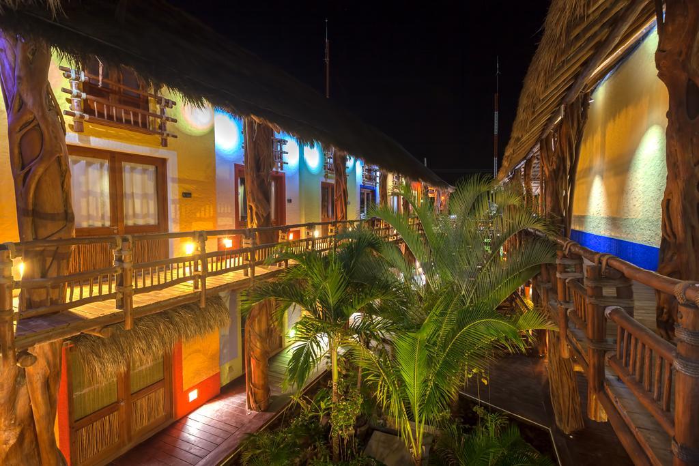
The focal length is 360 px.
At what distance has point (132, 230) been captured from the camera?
6.59 m

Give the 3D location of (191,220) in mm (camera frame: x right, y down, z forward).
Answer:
(-3321, -273, 7598)

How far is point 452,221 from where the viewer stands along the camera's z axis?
574cm

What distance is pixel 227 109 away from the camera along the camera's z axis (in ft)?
16.1

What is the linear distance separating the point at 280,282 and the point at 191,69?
3.13m

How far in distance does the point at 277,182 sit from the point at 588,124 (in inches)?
315

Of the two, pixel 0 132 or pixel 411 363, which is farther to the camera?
pixel 0 132

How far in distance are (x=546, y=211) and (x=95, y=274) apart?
6.14m

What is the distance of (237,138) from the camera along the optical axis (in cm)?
889

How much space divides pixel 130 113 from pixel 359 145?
4.77 meters

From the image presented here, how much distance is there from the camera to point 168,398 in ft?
23.6

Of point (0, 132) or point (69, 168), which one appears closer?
point (69, 168)

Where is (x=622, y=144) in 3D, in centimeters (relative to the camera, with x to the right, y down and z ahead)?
(449, -146, 594)

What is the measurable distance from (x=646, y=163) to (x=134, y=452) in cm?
948

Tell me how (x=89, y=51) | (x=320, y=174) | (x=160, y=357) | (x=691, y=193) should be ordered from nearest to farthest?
(x=691, y=193), (x=89, y=51), (x=160, y=357), (x=320, y=174)

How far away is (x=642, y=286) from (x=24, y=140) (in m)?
8.12

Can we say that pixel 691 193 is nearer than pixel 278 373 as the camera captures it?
Yes

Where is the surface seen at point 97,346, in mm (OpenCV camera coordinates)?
(-2713, 1226, 3889)

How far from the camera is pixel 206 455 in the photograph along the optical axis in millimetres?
6273

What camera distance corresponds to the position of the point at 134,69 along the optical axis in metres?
3.66

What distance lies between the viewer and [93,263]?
5801mm

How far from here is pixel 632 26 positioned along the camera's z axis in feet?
14.0

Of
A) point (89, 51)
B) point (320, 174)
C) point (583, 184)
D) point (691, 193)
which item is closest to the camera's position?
point (691, 193)
